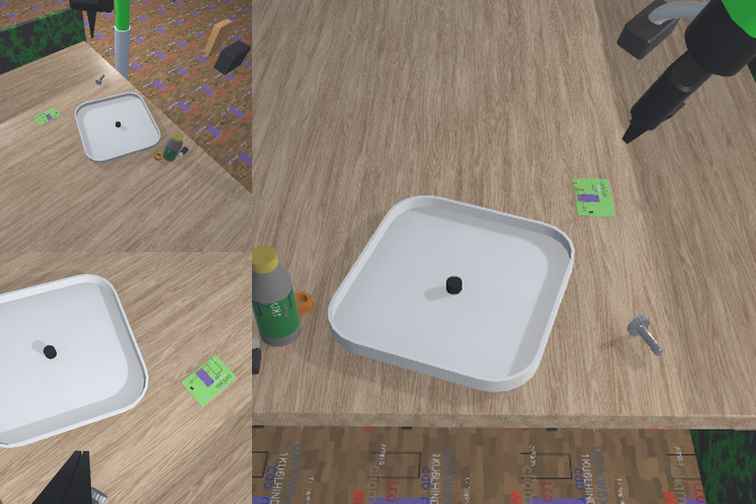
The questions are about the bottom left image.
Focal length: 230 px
### How big is the sideways gap from the hand to the cap, and which way? Give it in m. Round it.
Left 0.09 m.

### the card less than 0.81 m from the end effector fingertips
Yes or no?
Yes.

### in the cam frame, jaws up or down toward the cap
Up.

### Could you tell me how far to the left or right the tray is from the fingers? Give it in m. Round it.
Left 0.11 m.

